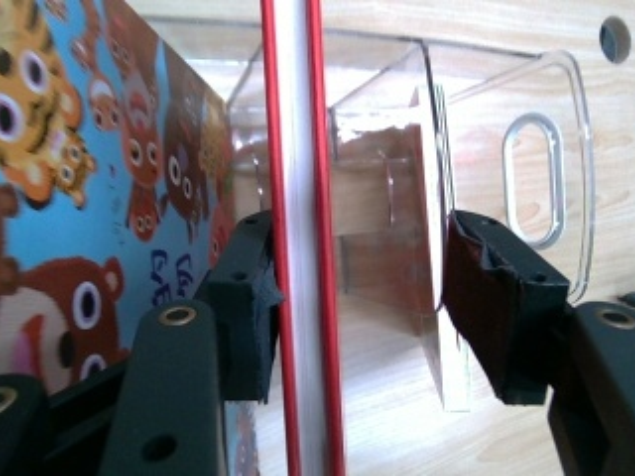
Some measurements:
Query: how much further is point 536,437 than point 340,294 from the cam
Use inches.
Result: About 3.2 inches.
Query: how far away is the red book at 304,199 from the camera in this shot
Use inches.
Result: About 3.6 inches.
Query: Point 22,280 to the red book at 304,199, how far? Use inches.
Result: About 2.3 inches.
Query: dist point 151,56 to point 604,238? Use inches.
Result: About 18.5 inches.
